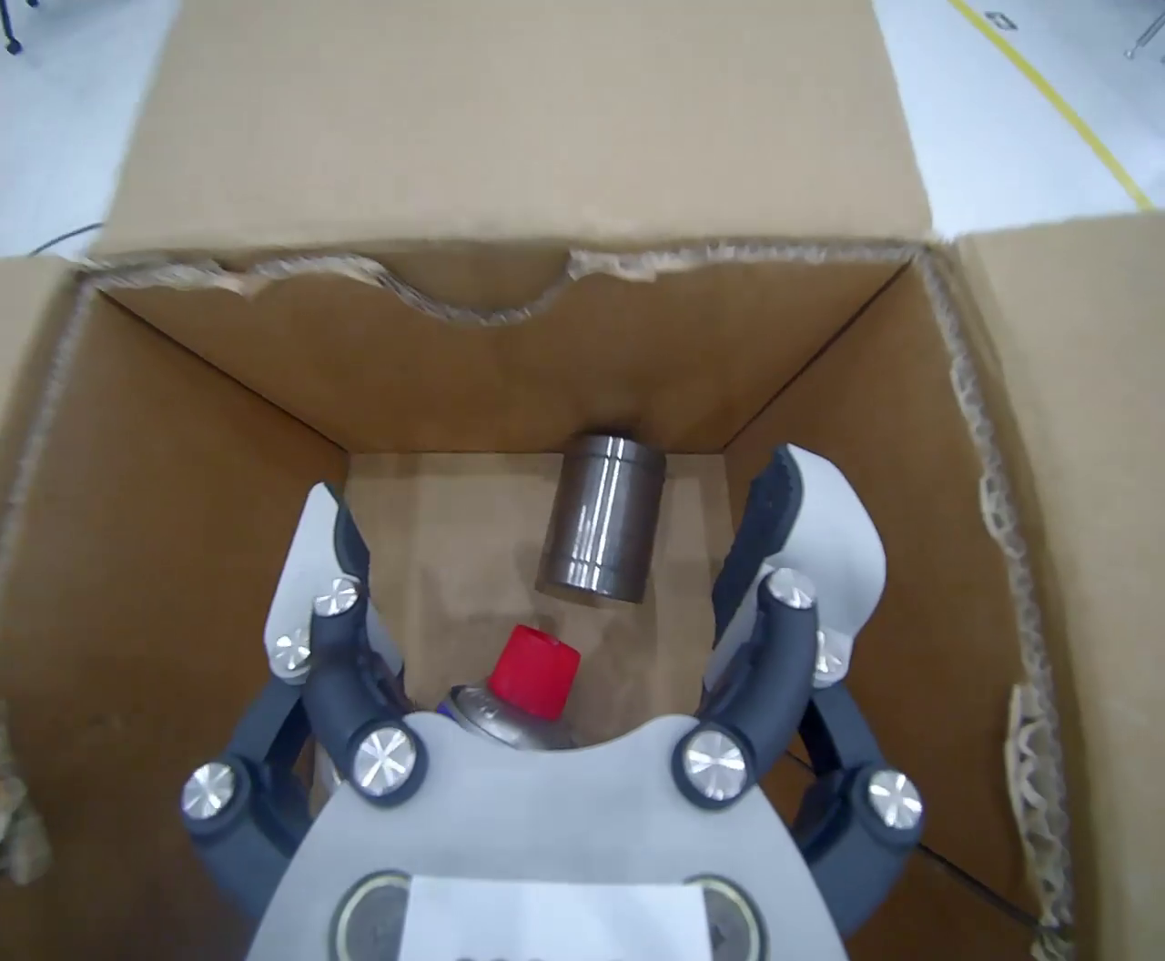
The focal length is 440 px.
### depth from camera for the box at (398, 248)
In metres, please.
0.109 m

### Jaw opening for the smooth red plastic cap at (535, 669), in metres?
0.032 m

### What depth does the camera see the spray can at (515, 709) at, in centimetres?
16.9 cm

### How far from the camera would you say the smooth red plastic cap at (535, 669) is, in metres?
0.176 m

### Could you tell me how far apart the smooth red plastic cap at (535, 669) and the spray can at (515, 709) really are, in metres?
0.016 m

